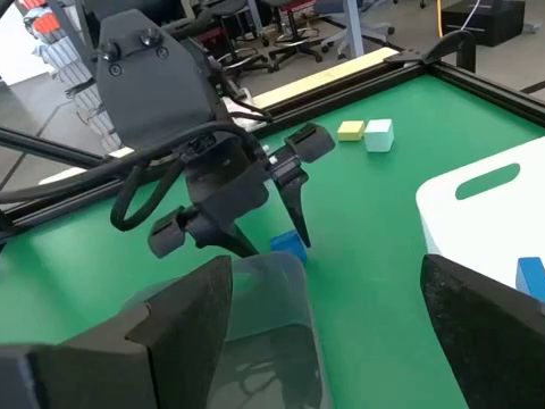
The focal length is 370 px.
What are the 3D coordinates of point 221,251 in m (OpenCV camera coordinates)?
(-0.055, 0.052, 0.405)

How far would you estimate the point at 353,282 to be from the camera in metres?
0.321

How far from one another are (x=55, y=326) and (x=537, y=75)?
2.491m

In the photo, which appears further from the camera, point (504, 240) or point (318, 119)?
point (318, 119)

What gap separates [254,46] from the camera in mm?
3601

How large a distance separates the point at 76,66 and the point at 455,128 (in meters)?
2.319

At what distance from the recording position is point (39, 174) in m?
2.850

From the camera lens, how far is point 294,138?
31.8 centimetres

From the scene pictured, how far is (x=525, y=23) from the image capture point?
2.466 m

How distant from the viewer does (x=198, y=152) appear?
0.873ft

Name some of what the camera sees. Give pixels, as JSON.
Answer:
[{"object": "cube", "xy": [288, 243]}]

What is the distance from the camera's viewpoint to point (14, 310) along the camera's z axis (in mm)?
430

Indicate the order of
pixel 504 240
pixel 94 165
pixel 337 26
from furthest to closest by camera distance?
pixel 337 26
pixel 94 165
pixel 504 240

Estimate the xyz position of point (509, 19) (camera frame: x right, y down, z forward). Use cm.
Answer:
(158.5, -123.5, 237.0)

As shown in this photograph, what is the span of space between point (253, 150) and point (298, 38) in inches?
138.11

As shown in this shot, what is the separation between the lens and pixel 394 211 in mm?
370

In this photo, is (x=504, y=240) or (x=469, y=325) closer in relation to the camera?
(x=469, y=325)

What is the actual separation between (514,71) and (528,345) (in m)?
2.582
